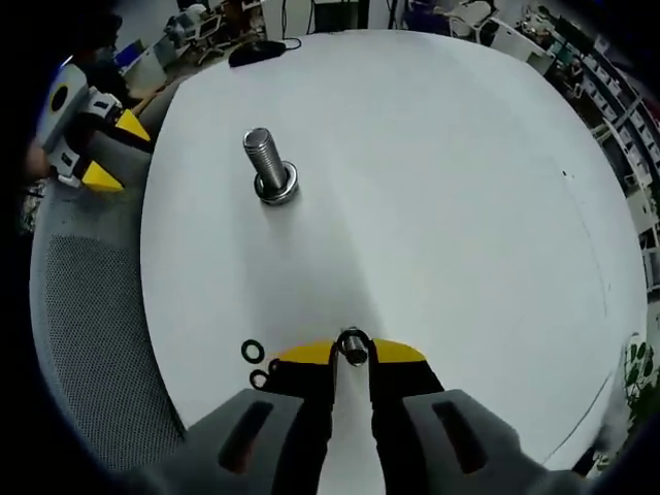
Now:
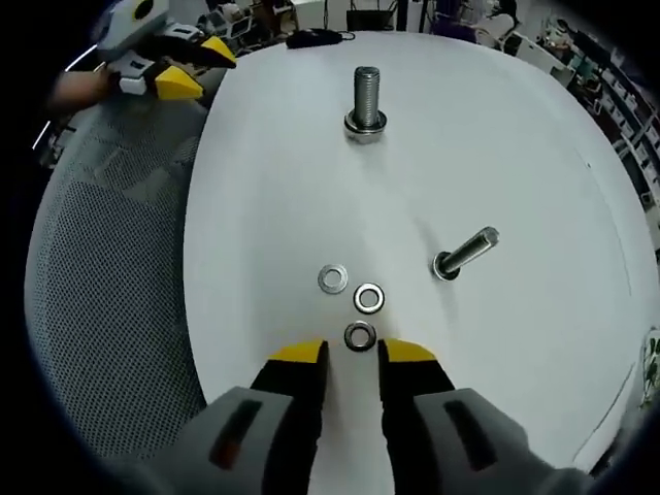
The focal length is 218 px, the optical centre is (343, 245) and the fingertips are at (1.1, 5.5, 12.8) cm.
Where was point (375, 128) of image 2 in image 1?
[283, 191]
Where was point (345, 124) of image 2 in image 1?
[255, 188]
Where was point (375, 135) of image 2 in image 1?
[287, 195]
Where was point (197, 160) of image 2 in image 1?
[143, 221]
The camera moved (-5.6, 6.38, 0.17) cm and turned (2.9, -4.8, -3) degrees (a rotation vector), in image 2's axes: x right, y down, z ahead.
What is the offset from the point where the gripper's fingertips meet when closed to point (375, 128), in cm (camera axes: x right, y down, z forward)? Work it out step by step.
Same point in image 1: (283, 191)
Lens distortion: too large to triangulate
Estimated depth ≈ 16.3 cm
Right of the camera ≈ 2.7 cm
Down from the camera ≈ -9.9 cm
Offset = (right, down, depth) − fingertips = (2.7, -9.9, 16.3) − (1.1, 5.5, 12.8) = (1.6, -15.4, 3.5) cm
Would closing now pinch that exact spot? no
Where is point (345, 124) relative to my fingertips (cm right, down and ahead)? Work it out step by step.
Same point in image 1: (255, 188)
Lens distortion: too large to triangulate
Estimated depth ≈ 16.9 cm
Right of the camera ≈ 0.2 cm
Down from the camera ≈ -10.6 cm
Offset = (right, down, depth) − fingertips = (0.2, -10.6, 16.9) − (1.1, 5.5, 12.8) = (-0.9, -16.1, 4.1) cm
Would closing now pinch that exact spot? no
